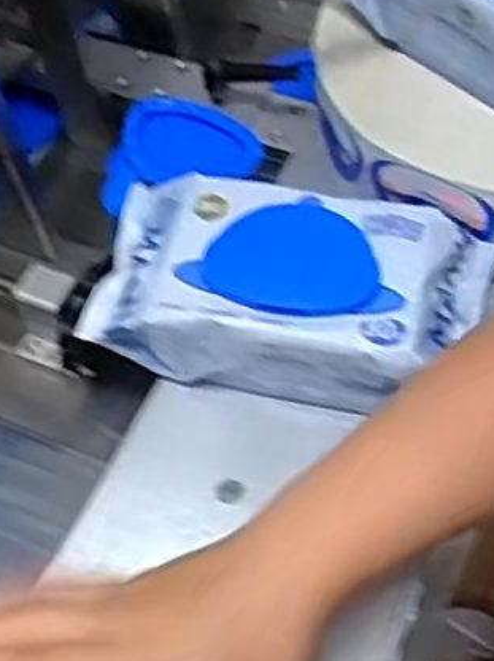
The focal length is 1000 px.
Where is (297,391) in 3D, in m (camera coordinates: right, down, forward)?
(0.029, 0.034, 0.568)

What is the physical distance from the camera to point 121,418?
0.669 metres

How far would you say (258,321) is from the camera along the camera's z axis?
529 millimetres

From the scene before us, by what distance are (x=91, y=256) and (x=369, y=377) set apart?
10.81 inches

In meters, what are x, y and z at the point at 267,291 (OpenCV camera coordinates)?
(0.011, -0.021, 0.532)

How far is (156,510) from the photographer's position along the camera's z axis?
542 mm

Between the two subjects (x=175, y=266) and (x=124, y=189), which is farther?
(x=124, y=189)

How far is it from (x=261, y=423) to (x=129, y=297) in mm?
105

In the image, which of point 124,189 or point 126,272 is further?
point 124,189

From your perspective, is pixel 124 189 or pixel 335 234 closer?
pixel 335 234

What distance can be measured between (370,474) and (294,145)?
1.100 feet

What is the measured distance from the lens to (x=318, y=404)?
571 mm

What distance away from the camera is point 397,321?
20.50 inches

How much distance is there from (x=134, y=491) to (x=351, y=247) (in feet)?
0.578

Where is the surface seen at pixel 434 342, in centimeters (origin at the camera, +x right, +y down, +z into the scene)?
(10.1, 0.6, 53.6)

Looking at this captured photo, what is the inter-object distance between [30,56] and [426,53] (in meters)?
0.297

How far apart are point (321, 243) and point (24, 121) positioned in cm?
33.7

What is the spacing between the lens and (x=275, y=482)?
0.560 metres

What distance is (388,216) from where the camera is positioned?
559 millimetres

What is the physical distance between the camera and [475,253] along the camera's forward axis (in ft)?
1.887

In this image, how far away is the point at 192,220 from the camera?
22.59 inches
